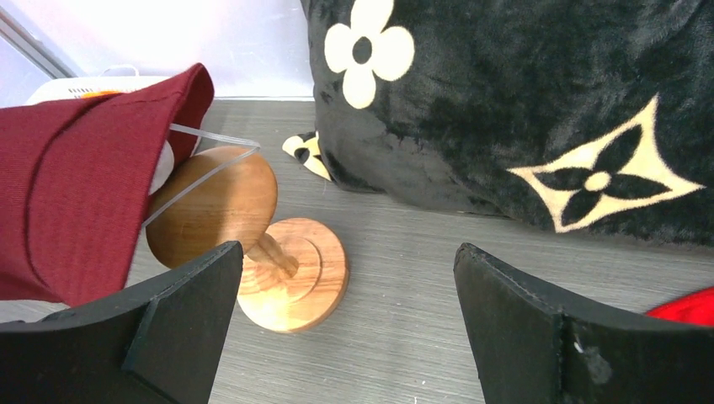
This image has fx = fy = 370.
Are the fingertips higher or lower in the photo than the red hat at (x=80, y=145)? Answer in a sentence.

The fingertips are lower in the photo.

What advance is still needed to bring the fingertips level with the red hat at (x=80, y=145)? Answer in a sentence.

The forward offset of the red hat at (x=80, y=145) from the gripper's fingertips along the gripper's pointing direction is 46 mm.

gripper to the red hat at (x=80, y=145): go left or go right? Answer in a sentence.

To reach the red hat at (x=80, y=145), the hand has to go left.

